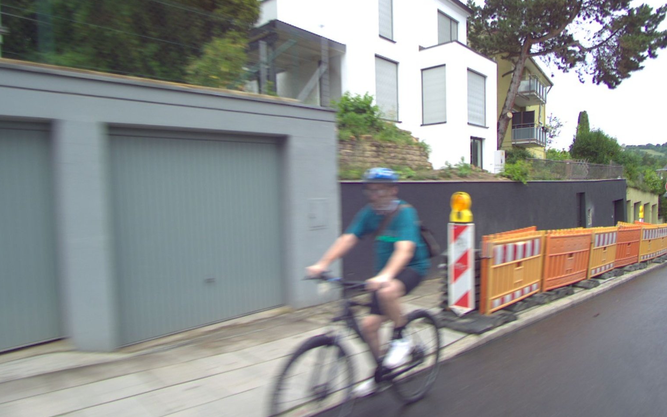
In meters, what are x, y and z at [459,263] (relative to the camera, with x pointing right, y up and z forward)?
(1.57, -0.65, 5.40)

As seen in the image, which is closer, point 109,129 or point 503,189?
point 109,129

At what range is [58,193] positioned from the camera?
446 cm

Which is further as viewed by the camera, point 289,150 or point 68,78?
point 289,150

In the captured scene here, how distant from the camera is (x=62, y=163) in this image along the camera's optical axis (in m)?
4.33

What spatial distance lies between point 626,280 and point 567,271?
2.99 metres

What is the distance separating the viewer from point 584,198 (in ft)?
51.3

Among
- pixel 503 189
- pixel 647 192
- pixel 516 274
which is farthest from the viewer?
pixel 647 192

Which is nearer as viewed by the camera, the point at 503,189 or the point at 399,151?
the point at 503,189

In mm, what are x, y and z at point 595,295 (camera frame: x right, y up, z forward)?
(4769, -1516, 7946)

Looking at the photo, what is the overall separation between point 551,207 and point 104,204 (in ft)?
39.6

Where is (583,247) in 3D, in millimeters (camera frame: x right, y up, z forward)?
(4714, -713, 8235)

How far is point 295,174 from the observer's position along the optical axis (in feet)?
20.7

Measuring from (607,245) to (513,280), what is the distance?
15.9 feet

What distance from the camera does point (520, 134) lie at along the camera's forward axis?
26680 mm

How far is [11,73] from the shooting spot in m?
3.99

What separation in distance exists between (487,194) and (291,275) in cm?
574

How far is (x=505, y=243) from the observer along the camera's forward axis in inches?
233

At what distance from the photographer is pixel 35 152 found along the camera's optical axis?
14.3ft

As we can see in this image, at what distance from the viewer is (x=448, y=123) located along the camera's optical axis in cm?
1823

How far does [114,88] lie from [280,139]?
239cm

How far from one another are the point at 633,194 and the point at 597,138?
13.1 ft

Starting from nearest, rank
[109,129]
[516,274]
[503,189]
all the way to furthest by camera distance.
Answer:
1. [109,129]
2. [516,274]
3. [503,189]
